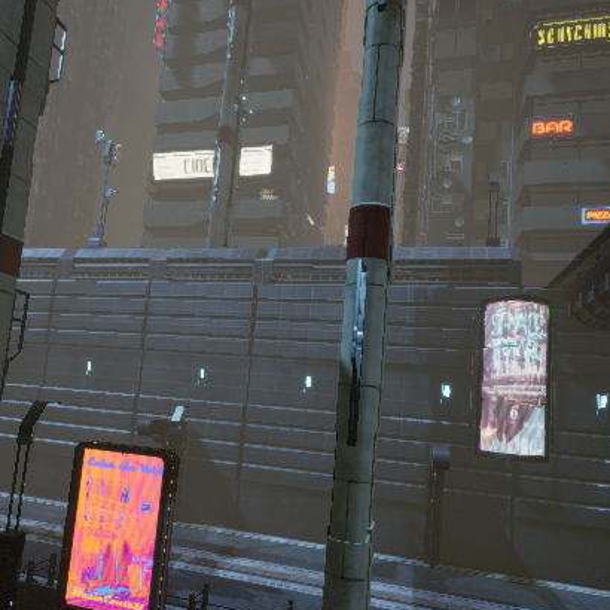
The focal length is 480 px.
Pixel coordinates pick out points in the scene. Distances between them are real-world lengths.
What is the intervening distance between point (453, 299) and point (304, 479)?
10522 mm

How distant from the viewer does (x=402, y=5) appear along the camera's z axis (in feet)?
36.6

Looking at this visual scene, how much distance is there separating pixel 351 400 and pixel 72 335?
21.6 meters

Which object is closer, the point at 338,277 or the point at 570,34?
the point at 338,277

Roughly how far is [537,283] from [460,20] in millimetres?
19753

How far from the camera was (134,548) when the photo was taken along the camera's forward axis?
1744cm

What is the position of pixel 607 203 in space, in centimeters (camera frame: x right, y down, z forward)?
(1844, -602, 3075)

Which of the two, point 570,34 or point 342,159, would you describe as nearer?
point 570,34

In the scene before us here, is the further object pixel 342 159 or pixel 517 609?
pixel 342 159

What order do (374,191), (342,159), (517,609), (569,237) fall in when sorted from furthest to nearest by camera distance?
(342,159) > (569,237) > (517,609) > (374,191)

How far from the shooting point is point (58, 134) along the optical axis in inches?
2117

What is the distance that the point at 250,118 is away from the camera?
40.9m

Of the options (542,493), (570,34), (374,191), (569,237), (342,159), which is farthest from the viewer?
(342,159)

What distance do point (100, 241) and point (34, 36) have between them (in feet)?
47.9

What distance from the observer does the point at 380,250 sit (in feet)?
31.7

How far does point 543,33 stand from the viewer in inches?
1317

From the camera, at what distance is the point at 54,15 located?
51.0 ft

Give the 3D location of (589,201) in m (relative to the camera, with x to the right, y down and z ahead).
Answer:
(17.50, -6.17, 30.99)

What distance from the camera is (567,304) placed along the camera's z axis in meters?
20.5

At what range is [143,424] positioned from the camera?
770 inches

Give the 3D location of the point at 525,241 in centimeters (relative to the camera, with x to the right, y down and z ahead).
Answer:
(1413, -387, 3185)

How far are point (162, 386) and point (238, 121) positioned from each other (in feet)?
56.0

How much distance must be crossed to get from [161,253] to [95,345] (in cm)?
617
